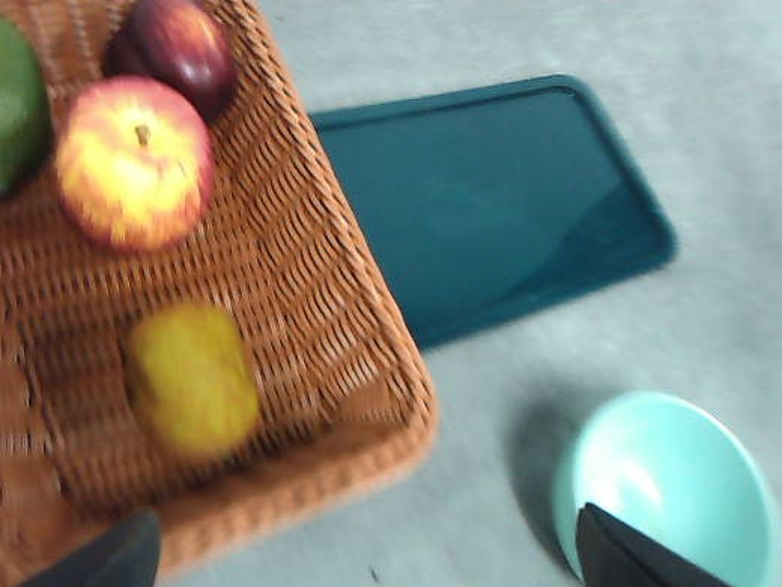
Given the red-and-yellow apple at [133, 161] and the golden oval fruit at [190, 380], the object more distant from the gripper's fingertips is the red-and-yellow apple.
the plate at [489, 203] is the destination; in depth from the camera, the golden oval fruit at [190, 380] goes farther
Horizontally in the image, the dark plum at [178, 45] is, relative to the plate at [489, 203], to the left.
